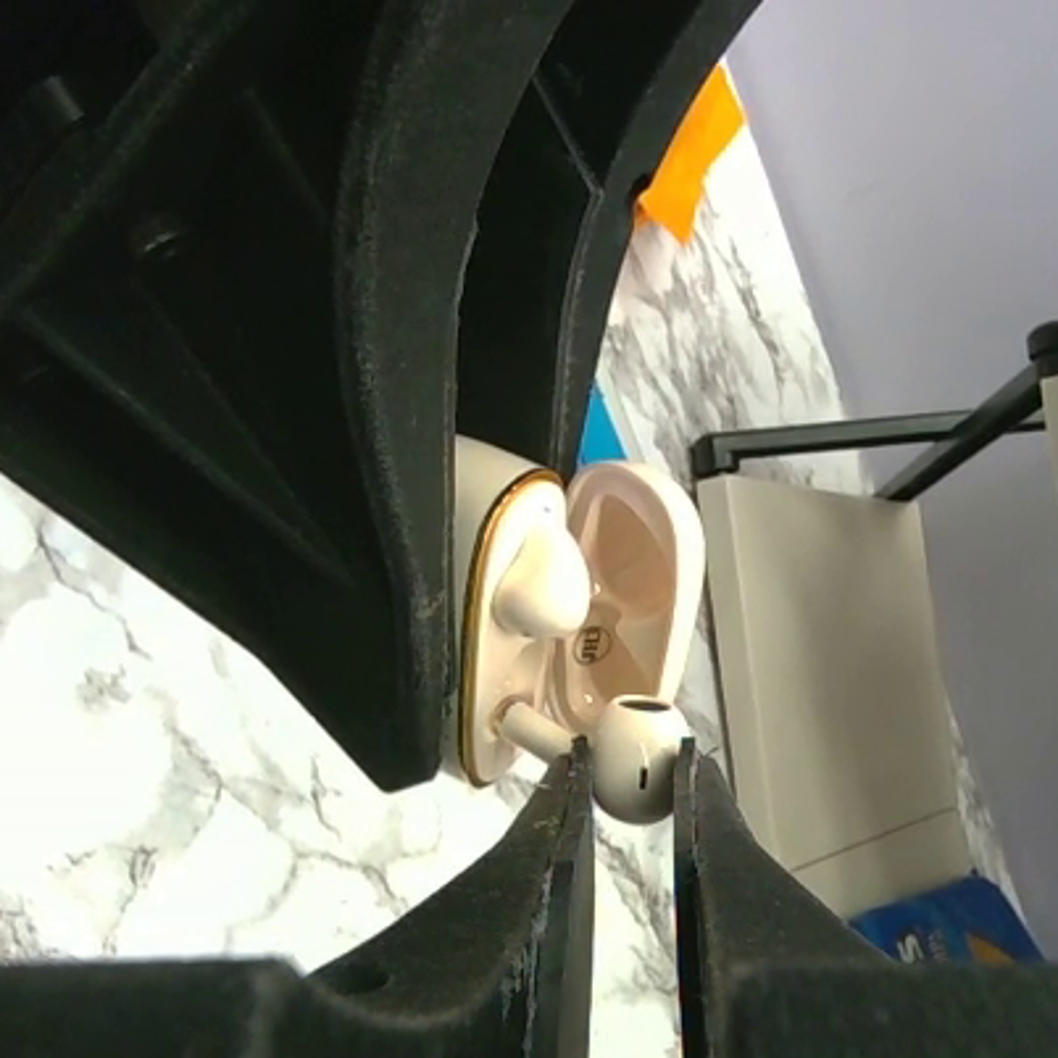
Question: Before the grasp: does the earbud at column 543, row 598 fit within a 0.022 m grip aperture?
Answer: Yes

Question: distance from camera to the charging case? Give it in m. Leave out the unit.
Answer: 0.149

